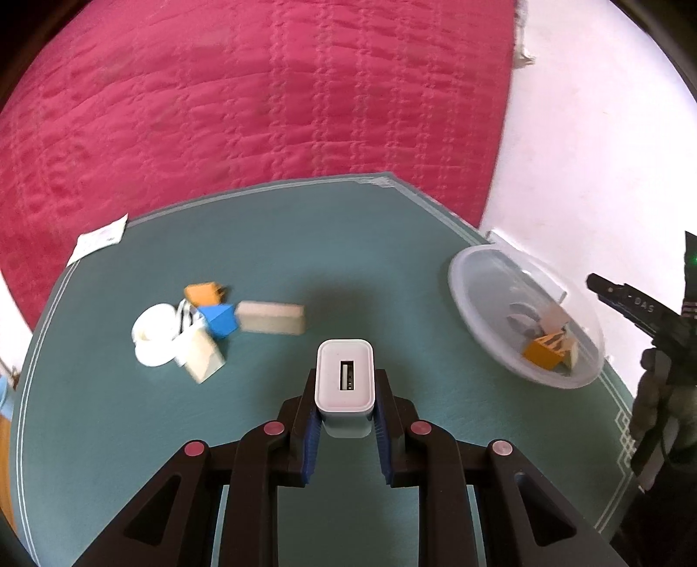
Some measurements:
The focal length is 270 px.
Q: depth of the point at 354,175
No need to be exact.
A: The distance from the camera to the point at 354,175 is 589 millimetres.
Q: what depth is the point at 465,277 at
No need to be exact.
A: In this image, the depth of the point at 465,277 is roughly 298 millimetres.
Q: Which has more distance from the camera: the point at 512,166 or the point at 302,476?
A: Ranking the point at 302,476 and the point at 512,166 by depth, the farther comes out as the point at 512,166.
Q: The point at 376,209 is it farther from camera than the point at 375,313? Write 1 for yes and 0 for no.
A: 1
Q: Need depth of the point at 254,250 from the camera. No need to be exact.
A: The point at 254,250 sits 338 millimetres from the camera.
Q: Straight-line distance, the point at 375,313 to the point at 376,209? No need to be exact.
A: Straight-line distance, the point at 375,313 to the point at 376,209: 259 millimetres.
